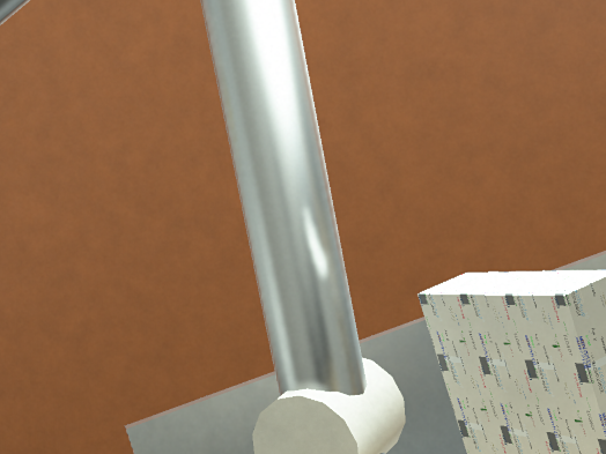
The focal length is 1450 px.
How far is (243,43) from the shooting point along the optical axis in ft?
4.022

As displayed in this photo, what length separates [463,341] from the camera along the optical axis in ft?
3.905

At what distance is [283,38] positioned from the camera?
123.4cm

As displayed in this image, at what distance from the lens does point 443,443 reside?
1.842 metres

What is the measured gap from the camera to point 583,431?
109.2 centimetres

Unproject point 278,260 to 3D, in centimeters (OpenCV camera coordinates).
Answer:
(-2.2, 2.9, 126.3)

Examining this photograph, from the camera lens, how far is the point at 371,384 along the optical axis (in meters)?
1.325

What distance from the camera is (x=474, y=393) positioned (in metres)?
1.202

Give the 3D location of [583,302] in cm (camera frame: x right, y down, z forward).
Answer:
(20.5, 5.5, 106.3)

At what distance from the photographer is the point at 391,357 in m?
1.820

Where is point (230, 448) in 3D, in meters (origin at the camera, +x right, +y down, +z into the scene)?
(-0.089, 0.273, 1.777)

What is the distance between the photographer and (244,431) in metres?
1.780
